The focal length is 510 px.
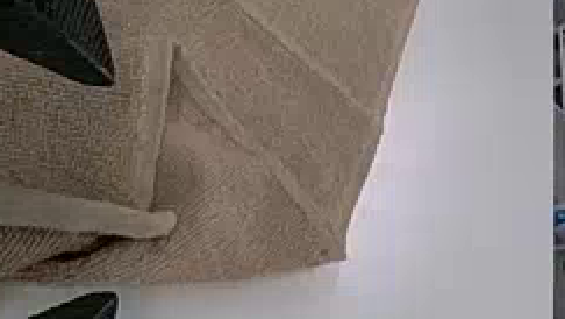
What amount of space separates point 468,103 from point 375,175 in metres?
0.14

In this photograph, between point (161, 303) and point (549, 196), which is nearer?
point (161, 303)

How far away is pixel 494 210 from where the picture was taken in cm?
39.5

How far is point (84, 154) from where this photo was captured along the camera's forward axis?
8.58 inches

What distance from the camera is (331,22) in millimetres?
344

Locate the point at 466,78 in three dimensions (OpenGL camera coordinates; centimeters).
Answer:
(15.7, 7.0, -42.8)

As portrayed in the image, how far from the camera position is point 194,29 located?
277mm

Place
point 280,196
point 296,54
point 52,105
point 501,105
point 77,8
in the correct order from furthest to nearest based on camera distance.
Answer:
point 501,105, point 296,54, point 280,196, point 52,105, point 77,8

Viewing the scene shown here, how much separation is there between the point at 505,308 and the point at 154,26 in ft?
1.02

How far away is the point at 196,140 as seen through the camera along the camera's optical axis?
0.828ft

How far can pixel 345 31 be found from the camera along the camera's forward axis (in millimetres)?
350

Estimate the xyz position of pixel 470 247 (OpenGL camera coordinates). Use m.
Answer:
(0.139, -0.065, -0.364)

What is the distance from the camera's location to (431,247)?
1.111ft

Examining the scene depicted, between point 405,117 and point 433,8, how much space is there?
0.410ft

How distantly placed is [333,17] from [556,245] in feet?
5.07

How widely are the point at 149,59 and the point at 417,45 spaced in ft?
0.78

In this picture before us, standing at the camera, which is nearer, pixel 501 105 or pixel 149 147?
pixel 149 147

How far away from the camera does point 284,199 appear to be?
268mm

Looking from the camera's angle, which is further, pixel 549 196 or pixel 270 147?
pixel 549 196

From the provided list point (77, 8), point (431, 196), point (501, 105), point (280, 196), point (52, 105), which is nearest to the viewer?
point (77, 8)

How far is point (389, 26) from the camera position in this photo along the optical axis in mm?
383

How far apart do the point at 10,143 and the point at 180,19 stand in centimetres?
11.0

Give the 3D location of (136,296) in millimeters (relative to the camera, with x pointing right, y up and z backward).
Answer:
(-63, -60, -219)
